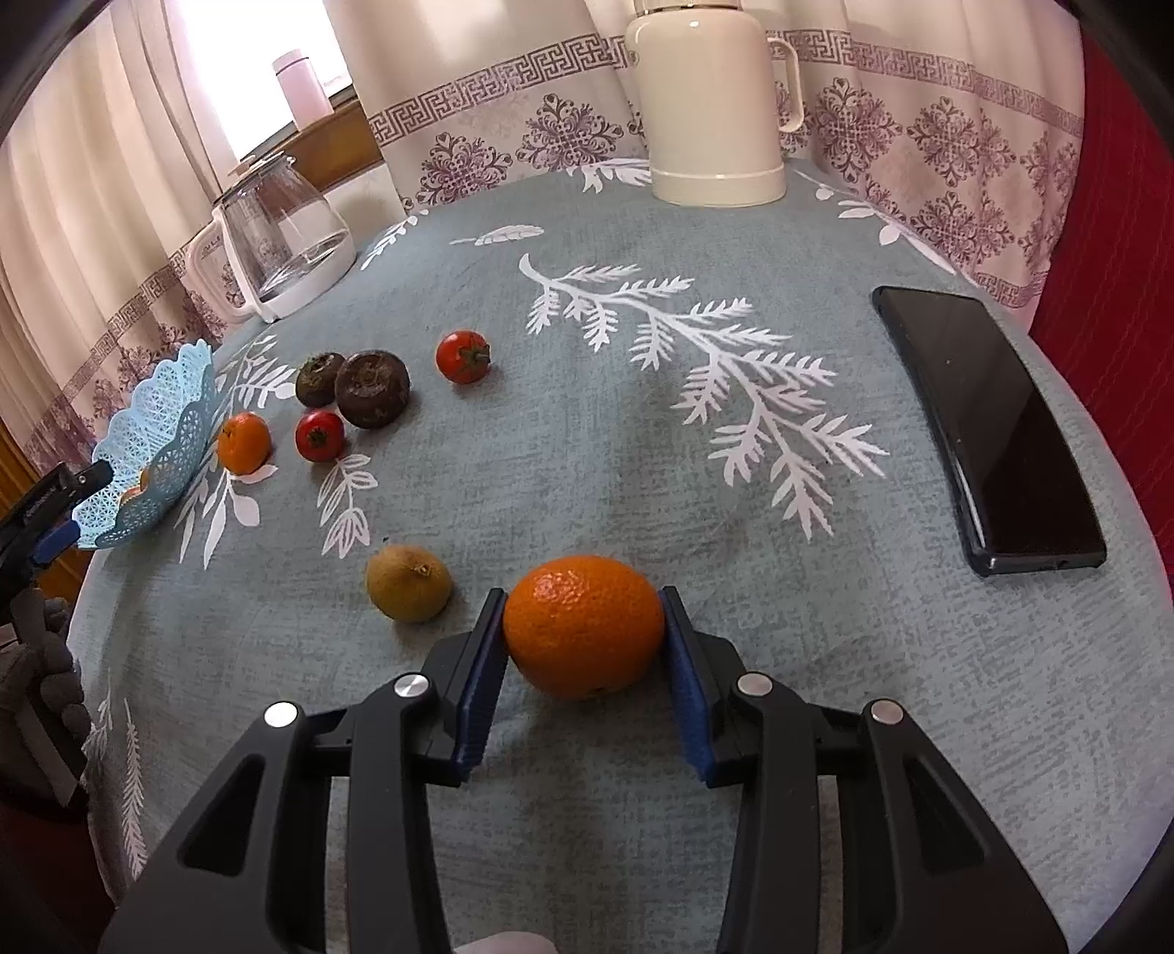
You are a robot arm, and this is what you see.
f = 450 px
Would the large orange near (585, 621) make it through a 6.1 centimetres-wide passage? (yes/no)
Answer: yes
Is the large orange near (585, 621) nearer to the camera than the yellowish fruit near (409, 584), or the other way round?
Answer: large orange
